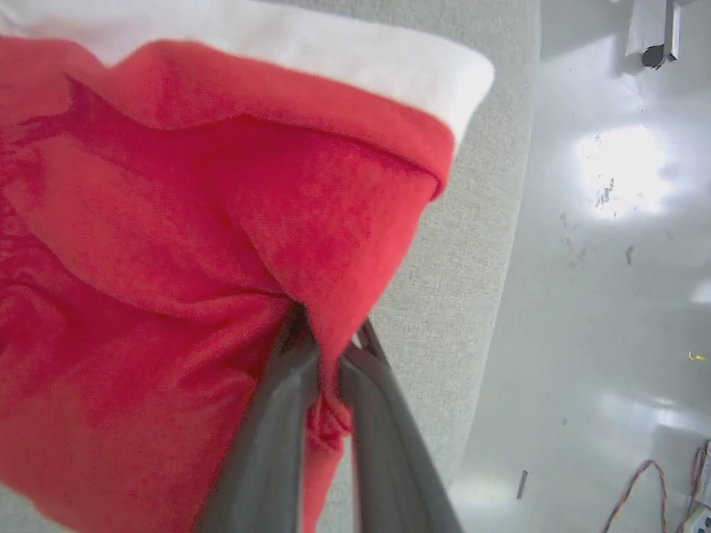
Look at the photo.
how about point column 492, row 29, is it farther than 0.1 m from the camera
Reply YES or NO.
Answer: YES.
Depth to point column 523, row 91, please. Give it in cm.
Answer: 28
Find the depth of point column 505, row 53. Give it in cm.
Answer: 26
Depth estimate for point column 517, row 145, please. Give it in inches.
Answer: 11
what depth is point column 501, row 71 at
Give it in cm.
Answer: 26
